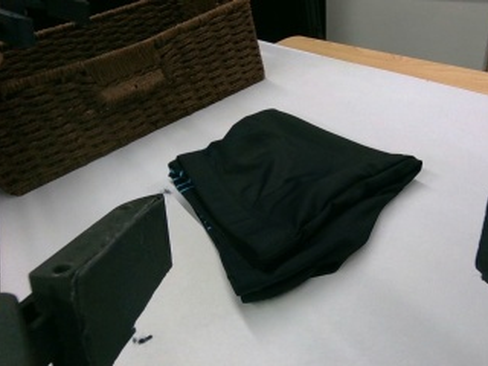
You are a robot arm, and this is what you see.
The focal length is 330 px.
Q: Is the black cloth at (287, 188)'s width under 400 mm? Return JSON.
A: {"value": true}
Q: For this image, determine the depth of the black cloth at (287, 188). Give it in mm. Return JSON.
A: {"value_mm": 277}
